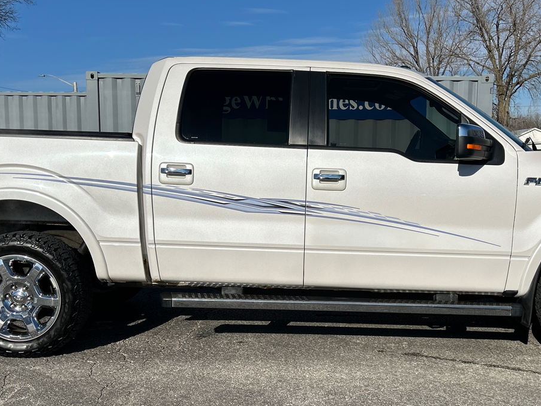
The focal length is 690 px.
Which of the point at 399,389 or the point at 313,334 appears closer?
the point at 399,389

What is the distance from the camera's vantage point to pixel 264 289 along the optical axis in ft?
16.4

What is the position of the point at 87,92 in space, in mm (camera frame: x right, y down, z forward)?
(-3549, -2137, 13724)

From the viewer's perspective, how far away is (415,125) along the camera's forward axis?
500 cm

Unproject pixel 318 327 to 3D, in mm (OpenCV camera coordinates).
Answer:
(414, 1067, 5787)

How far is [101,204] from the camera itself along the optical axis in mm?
4879

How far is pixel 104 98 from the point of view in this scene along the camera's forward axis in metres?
13.3

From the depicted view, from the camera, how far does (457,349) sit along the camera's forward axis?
5154 millimetres

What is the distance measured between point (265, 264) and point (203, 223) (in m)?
0.52

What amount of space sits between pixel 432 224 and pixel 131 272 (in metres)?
2.16

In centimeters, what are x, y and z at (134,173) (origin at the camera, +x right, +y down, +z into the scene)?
(-94, -20, 481)

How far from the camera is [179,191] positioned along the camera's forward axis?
4.81 meters

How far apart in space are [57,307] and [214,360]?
116 centimetres

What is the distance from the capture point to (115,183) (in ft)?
15.9

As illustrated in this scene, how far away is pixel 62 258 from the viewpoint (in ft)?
15.8

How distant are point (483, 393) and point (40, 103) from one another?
39.5ft

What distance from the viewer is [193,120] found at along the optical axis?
497 centimetres

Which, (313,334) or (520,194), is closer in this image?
(520,194)

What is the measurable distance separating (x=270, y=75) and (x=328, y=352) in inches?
82.3

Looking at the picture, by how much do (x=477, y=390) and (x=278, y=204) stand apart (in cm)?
180
